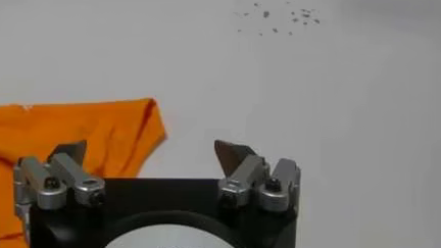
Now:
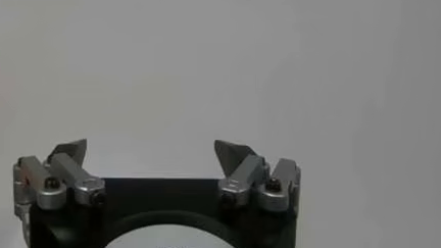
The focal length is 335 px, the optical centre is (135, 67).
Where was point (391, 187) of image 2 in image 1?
out of view
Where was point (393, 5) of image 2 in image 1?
[408, 59]
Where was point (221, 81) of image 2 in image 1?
[228, 130]
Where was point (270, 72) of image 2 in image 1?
[277, 125]
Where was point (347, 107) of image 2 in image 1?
[354, 168]
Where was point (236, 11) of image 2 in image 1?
[248, 55]
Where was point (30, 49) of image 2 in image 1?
[45, 82]
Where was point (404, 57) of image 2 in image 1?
[416, 118]
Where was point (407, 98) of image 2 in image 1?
[417, 163]
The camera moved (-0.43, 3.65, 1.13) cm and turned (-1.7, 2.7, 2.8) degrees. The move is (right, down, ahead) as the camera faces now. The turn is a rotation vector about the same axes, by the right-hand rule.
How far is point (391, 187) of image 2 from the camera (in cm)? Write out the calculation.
Same point in image 1: out of view, so can't triangulate
Depth by eye ≈ 24.3 cm
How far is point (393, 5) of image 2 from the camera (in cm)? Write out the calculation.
Same point in image 1: (408, 59)
Lens distortion: small
Corrected for the turn = (408, 59) rotated by (1.7, -2.7, -2.8) degrees = (382, 37)
Shift in y = 37 - 5 = 32 px
Pixels from centre = 37 - 67 = -30 px
Depth = (focal length × move down - pixels from centre × move ahead) / shift = (335 × 3.65 - (-30) × 1.13) / 32 = (1222.75 - (-33.9)) / 32 = 1256.65 / 32 = 39.3 cm
